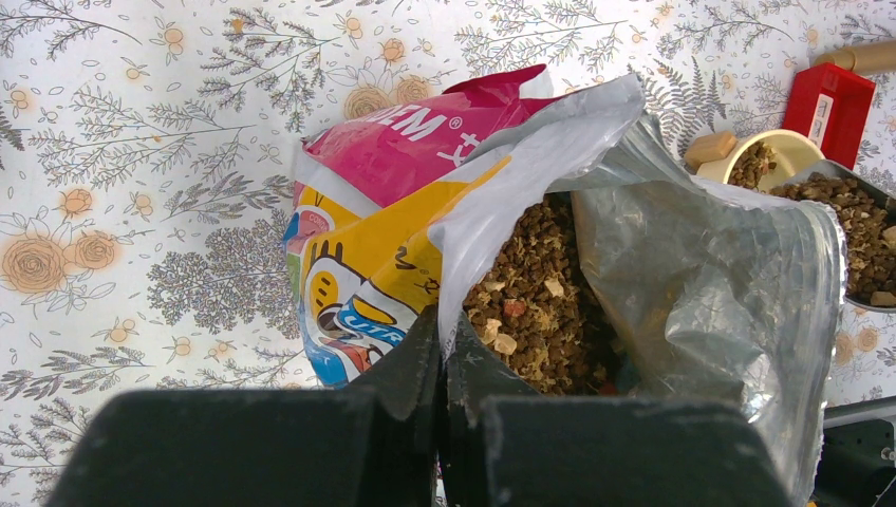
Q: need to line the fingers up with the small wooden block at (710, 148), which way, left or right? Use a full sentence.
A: The small wooden block at (710, 148) is positioned to the gripper's right.
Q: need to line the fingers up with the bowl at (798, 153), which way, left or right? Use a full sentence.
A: The bowl at (798, 153) is positioned to the gripper's right.
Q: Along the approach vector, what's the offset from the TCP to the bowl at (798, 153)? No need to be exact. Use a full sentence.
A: To be level with the bowl at (798, 153), the gripper must still advance 10 inches.
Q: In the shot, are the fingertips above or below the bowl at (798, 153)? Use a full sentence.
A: The fingertips appear below the bowl at (798, 153) in the shot.
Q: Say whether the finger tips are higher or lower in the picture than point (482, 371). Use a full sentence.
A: The finger tips are higher in the picture.
